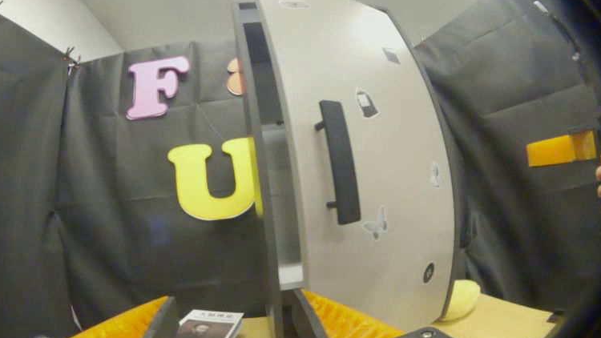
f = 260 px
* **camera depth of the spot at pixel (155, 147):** 867 mm
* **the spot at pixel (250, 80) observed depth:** 425 mm
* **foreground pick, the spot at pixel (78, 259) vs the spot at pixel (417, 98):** The spot at pixel (417, 98)
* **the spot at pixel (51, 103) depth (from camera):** 667 mm
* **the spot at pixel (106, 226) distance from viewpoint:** 739 mm
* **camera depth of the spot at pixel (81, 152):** 753 mm
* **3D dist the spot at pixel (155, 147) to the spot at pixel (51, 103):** 564 mm
